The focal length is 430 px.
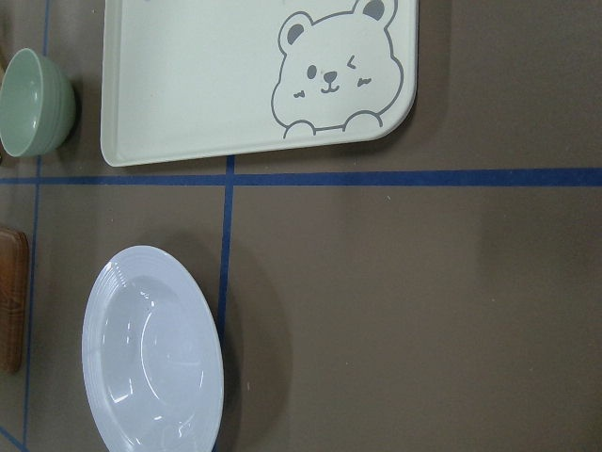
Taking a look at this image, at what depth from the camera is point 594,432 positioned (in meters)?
0.226

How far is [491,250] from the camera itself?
0.259m

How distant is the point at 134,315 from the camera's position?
452mm

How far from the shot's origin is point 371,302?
30.6 centimetres

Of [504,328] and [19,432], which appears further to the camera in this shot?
[19,432]

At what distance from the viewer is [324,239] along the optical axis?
13.01 inches

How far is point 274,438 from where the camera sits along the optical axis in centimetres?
35.7

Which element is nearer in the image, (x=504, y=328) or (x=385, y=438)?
(x=504, y=328)

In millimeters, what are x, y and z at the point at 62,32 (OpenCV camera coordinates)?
(-329, -264, 595)

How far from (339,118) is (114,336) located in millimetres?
330

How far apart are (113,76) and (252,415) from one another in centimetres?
39.9

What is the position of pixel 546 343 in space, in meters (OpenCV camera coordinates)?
(0.136, 0.066, 0.241)

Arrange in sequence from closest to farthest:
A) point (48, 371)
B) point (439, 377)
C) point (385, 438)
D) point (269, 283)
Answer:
point (439, 377), point (385, 438), point (269, 283), point (48, 371)

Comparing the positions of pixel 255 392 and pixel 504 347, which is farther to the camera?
pixel 255 392

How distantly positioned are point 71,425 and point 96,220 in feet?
0.887

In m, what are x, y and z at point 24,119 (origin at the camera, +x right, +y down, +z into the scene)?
(-0.375, -0.143, 0.588)

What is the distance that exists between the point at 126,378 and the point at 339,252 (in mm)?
284

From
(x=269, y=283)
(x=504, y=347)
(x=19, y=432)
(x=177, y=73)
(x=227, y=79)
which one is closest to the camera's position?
(x=504, y=347)

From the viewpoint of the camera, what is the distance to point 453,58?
27.4 centimetres

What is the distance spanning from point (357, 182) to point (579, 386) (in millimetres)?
180

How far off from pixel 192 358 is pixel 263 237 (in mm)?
138

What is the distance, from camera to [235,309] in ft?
1.262

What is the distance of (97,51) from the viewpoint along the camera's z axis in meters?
0.538
